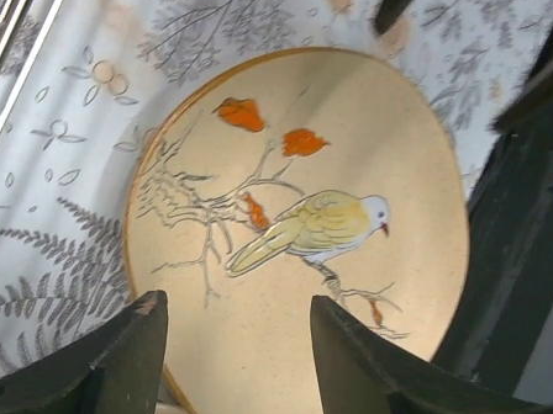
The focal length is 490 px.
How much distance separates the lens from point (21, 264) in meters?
0.196

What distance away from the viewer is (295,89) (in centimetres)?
24.0

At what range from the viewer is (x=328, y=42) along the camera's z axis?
270 mm

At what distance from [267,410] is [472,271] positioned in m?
0.183

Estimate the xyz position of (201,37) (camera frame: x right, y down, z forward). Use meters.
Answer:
(-0.036, -0.080, 0.233)

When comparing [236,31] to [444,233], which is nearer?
[236,31]

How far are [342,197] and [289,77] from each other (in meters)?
0.072

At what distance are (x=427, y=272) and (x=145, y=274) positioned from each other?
171 millimetres

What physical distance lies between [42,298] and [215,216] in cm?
8.6

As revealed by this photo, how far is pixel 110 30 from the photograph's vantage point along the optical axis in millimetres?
212

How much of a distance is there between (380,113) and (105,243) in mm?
158

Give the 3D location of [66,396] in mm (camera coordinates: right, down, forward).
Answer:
(-31, 28, 66)

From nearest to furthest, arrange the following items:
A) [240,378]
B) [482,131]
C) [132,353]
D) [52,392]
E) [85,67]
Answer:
[52,392] → [132,353] → [85,67] → [240,378] → [482,131]

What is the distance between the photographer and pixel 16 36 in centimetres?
19.3

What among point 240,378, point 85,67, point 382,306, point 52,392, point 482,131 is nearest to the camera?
point 52,392

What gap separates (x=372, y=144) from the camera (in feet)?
0.894

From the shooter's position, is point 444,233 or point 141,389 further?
point 444,233

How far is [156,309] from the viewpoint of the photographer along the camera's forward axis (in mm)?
129

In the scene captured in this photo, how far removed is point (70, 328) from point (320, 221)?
0.445 feet

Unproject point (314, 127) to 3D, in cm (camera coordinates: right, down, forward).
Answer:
(1.9, -4.0, 25.4)

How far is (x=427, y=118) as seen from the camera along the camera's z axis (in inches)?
10.75

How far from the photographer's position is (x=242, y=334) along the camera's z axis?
239 mm

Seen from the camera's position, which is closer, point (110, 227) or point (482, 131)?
point (110, 227)
